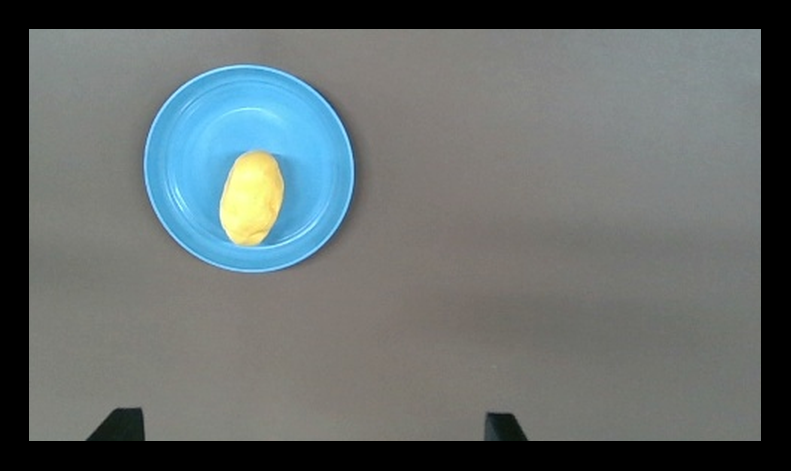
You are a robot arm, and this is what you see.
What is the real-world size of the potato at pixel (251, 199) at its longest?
9.0 centimetres
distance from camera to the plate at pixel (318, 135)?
55.6 centimetres
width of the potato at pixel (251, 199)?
5.4 centimetres
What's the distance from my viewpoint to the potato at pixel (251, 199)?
51.8 centimetres
